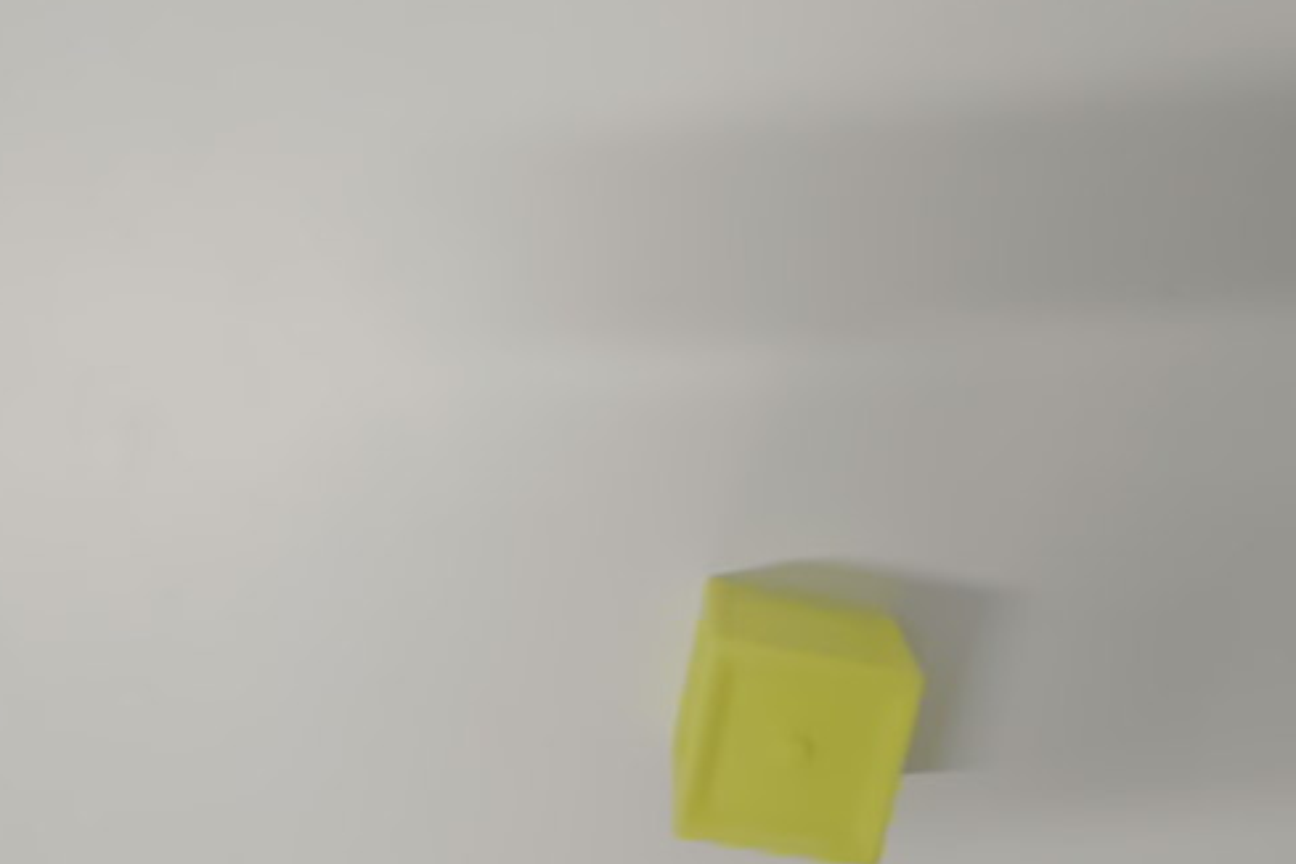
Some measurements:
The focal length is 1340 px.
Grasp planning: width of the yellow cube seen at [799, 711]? 2.2 in or so.
